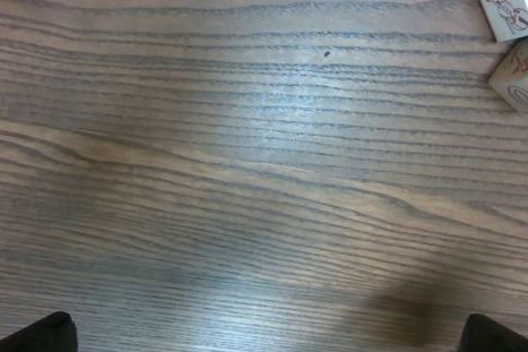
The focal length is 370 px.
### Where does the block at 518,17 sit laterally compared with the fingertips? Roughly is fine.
Probably 13 cm right.

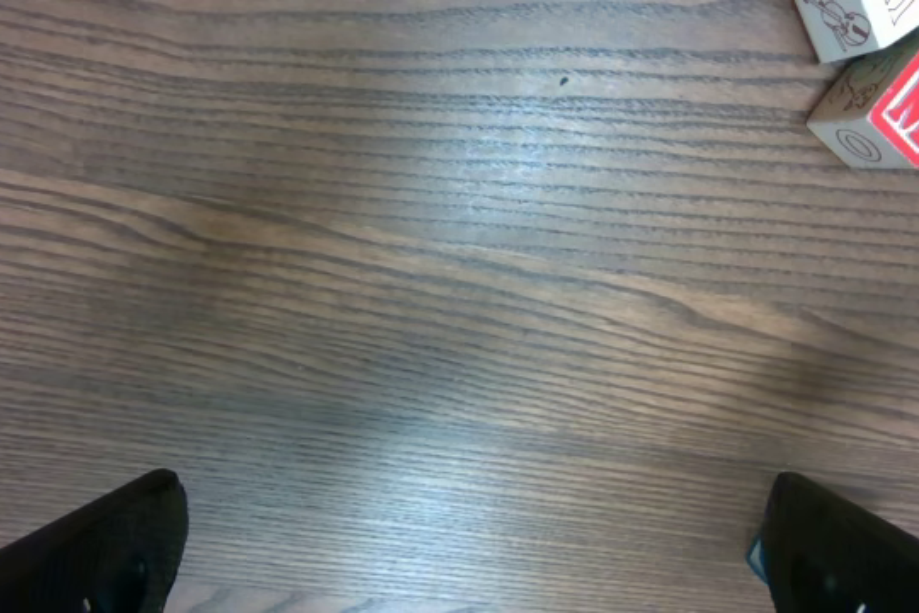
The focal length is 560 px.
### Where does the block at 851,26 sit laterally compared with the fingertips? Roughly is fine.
Probably 13 cm right.

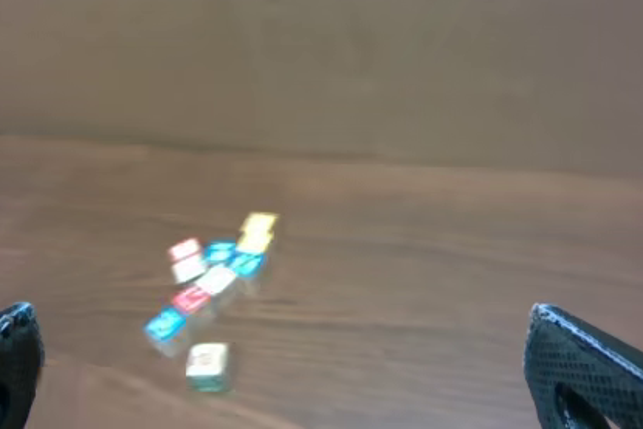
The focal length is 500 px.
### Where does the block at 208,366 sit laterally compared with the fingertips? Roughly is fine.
Probably 7 cm left.

